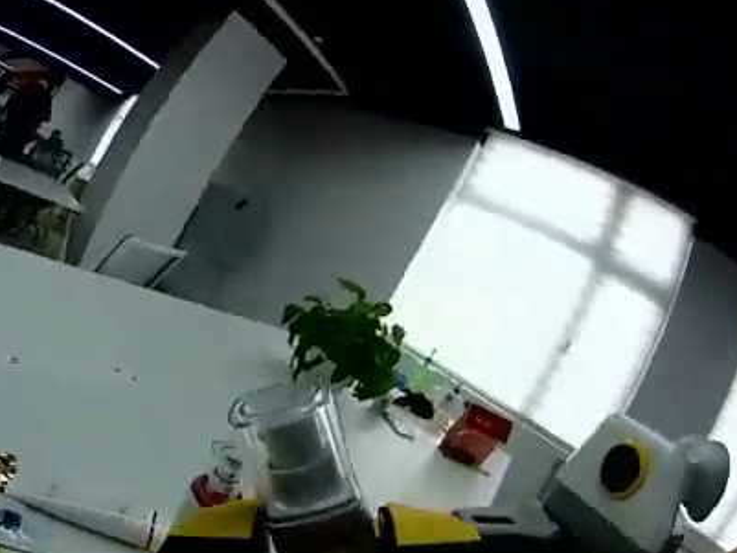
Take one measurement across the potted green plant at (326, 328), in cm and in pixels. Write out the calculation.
True size: about 36.5 cm
Edges: (284, 313), (399, 356)
Size in the image = sqrt((399 - 284)^2 + (356 - 313)^2) = 123 px
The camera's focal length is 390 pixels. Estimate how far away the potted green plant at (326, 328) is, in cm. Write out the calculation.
Depth = focal length * true size / size in the image = 390 * 36.5 / 123 = 115.7 cm
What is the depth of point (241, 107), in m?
2.80
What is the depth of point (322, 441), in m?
0.10
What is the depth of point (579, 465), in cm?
15.1
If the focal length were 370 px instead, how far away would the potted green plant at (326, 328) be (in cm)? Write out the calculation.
Depth = focal length * true size / size in the image = 370 * 36.5 / 123 = 109.8 cm
